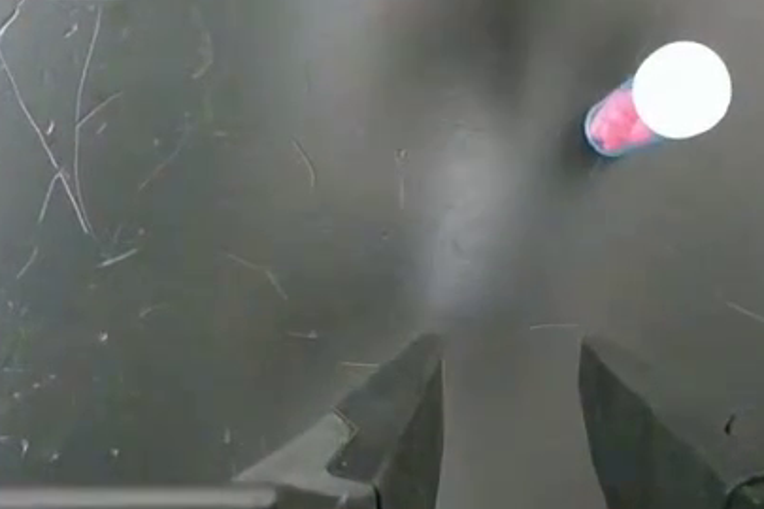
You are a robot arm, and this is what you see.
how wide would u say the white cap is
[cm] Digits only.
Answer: 3
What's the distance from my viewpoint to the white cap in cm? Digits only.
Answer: 17
